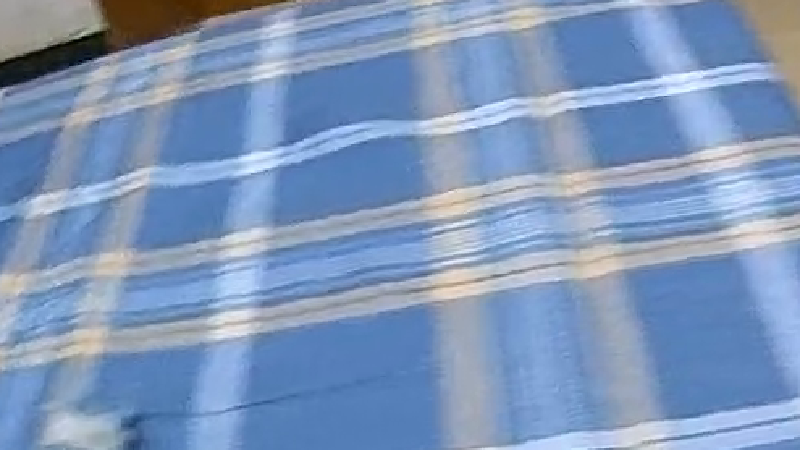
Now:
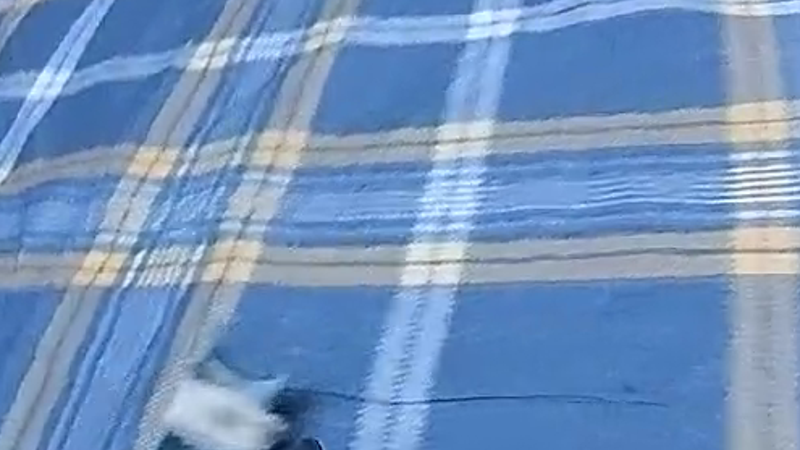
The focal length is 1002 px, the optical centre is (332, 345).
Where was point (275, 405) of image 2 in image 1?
[129, 426]
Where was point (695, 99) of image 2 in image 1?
[408, 195]
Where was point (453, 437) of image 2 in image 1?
[259, 426]
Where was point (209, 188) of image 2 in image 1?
[60, 297]
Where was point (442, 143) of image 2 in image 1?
[230, 246]
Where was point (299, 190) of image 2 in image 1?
[129, 290]
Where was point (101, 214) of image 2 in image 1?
out of view
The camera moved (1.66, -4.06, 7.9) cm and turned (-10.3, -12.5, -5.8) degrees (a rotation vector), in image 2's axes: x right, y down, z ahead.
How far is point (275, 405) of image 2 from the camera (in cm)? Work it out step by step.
In image 1: (129, 426)
Lens distortion: small
Without the rotation = (129, 426) rotated by (10.3, 12.5, 5.8) degrees = (352, 236)
Parallax in y = 236 - 405 = -169 px
Pixels from centre = 236 - 345 = -109 px
Depth = (focal length × move down - pixels from centre × move ahead) / parallax = (1002 × (-4.06) - (-109) × 7.9) / (-169) = (-4068.12 - (-861.1)) / (-169) = -3207.02 / (-169) = 19.0 cm
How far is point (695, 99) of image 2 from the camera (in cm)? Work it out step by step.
In image 1: (408, 195)
Lens distortion: too large to triangulate
Depth by eye ≈ 20.6 cm
